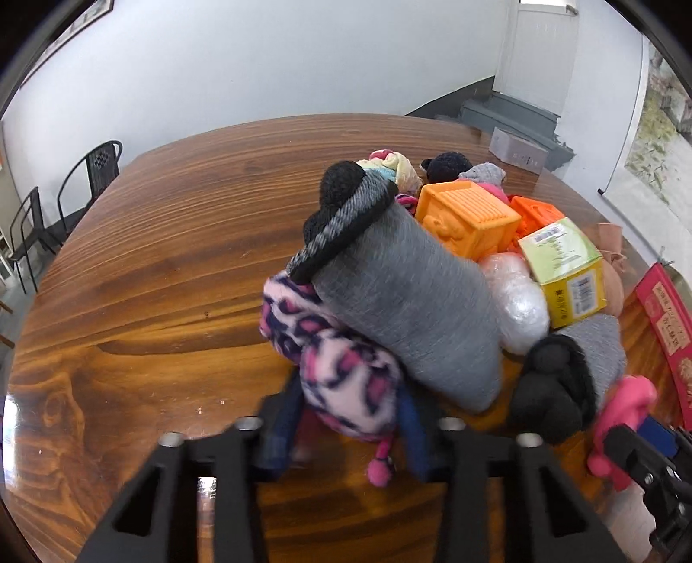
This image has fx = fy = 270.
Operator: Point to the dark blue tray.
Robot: I can't see the dark blue tray here.
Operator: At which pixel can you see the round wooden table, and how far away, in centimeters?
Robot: (x=173, y=260), 18.1 cm
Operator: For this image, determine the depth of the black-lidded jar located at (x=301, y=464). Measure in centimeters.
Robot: I can't find the black-lidded jar in this picture.
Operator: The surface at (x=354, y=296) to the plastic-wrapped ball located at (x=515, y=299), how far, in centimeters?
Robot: Estimated: 9.5 cm.
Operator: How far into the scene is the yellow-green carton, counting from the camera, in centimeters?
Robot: 11.1 cm or so.
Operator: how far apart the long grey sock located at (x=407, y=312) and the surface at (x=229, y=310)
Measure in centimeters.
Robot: 11.4 cm
